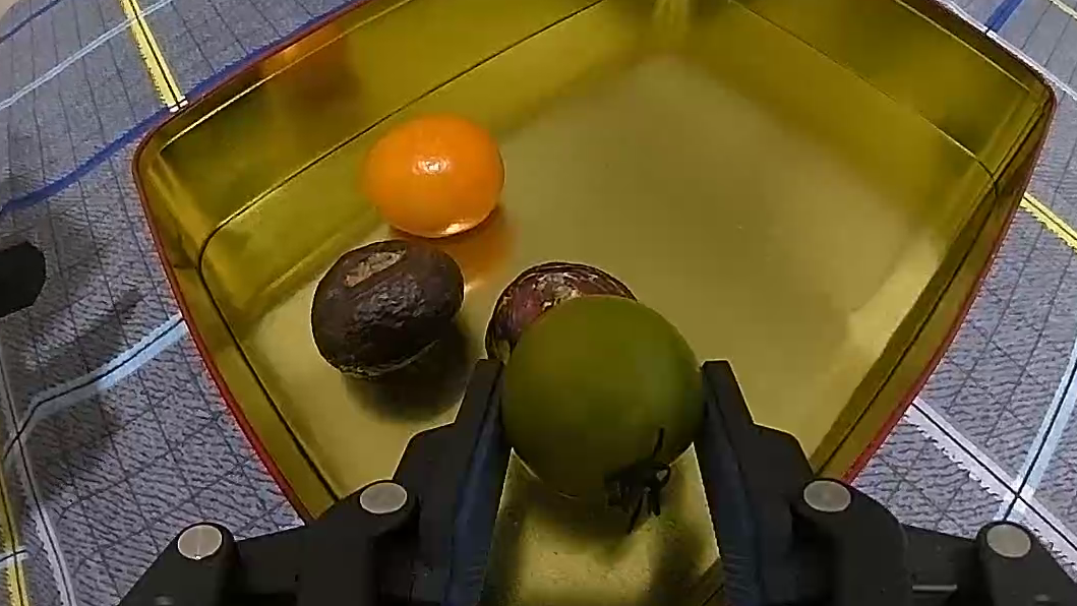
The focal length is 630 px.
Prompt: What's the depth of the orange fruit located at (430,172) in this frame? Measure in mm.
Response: Approximately 160 mm

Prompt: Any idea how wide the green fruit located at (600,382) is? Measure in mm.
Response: Approximately 33 mm

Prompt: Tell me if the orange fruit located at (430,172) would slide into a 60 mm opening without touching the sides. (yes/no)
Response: Yes

